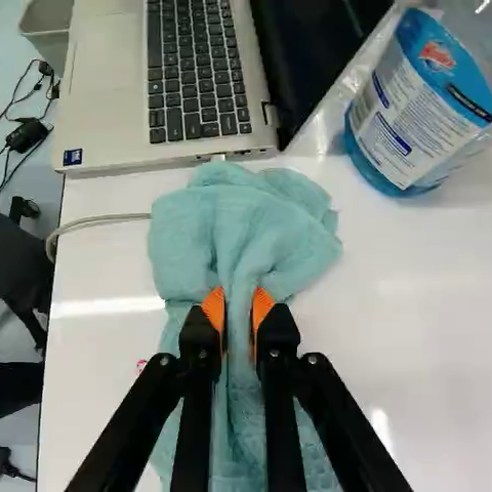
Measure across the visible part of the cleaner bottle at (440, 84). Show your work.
Real span ≈ 10.2 cm
Endpoints: (397, 26), (487, 147)
Span in pixels = sqrt((487 - 397)^2 + (147 - 26)^2) = 151 px
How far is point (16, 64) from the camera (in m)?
1.359
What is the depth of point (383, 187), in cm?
22.9
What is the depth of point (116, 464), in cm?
8.2
